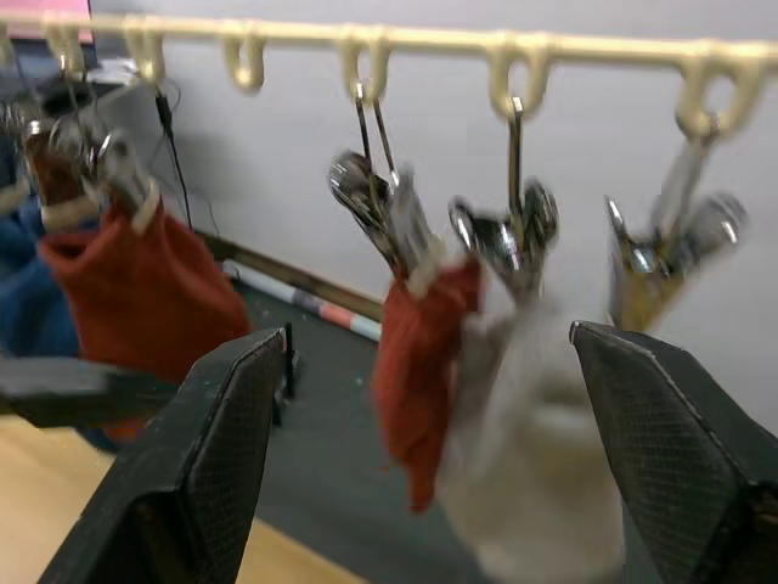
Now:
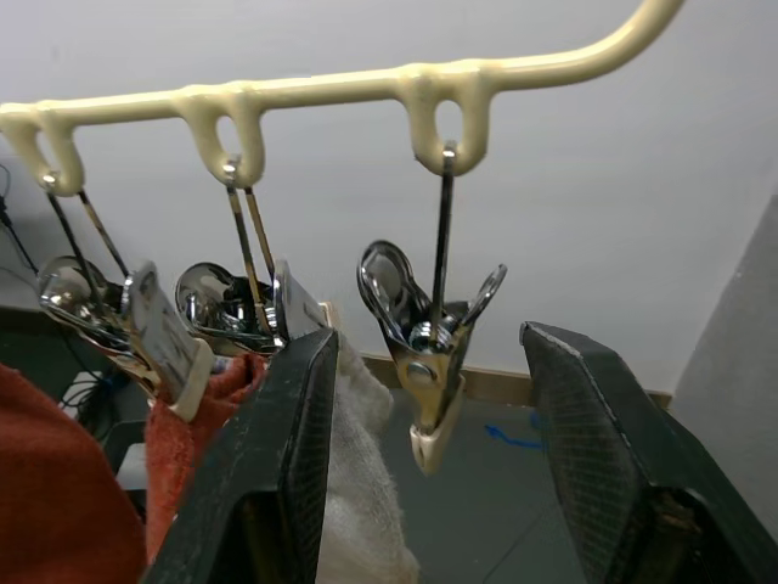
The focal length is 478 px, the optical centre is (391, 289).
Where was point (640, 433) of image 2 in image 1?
on the gripper
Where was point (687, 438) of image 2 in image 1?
on the gripper
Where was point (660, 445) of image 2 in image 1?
on the gripper
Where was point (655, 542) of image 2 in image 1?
on the gripper
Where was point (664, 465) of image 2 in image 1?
on the gripper
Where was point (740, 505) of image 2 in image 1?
on the gripper
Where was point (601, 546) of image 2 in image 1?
on the gripper
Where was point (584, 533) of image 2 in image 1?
on the gripper
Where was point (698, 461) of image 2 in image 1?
on the gripper
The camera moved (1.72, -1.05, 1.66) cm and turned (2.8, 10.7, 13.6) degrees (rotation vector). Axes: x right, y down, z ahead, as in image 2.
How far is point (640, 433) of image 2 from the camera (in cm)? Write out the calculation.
In image 1: it moves with the camera, so can't triangulate
Estimated depth ≈ 6.6 cm
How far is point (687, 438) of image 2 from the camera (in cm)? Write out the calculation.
In image 1: it moves with the camera, so can't triangulate
Estimated depth ≈ 6.7 cm
